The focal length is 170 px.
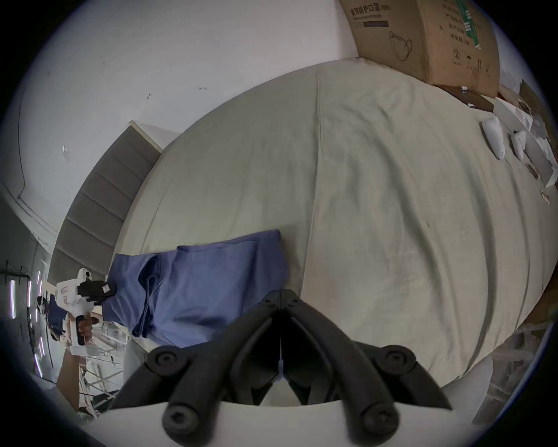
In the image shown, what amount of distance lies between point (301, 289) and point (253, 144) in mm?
311

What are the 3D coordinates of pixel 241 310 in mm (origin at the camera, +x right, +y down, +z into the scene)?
(-43, 99, 168)

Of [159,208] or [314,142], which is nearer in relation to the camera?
[314,142]

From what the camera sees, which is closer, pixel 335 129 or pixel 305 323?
pixel 305 323

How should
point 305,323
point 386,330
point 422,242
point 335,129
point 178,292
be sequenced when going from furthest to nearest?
1. point 335,129
2. point 178,292
3. point 422,242
4. point 386,330
5. point 305,323

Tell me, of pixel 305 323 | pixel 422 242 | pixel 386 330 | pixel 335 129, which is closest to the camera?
pixel 305 323

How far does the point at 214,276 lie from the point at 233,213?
3.94 inches

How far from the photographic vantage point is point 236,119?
49.1cm

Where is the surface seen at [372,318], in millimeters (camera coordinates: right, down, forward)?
(84, 86, 118)

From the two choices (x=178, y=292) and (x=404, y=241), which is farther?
(x=178, y=292)

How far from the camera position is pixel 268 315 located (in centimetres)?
7.4

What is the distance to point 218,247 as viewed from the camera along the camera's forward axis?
0.737ft

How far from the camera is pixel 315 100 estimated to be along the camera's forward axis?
1.128ft

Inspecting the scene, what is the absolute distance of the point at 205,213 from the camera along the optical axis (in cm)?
28.8

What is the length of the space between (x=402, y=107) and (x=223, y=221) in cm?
41.8

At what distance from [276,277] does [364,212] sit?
0.121m

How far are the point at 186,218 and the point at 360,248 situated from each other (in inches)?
12.69

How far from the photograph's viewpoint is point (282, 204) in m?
0.220

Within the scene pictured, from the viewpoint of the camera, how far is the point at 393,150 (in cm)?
18.7

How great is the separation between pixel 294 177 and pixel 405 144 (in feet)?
0.607

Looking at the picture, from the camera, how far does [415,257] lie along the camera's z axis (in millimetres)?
125

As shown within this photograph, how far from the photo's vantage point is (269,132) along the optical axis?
0.334 meters

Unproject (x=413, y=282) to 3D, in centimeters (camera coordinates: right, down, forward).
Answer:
(12.7, 5.6, 11.6)
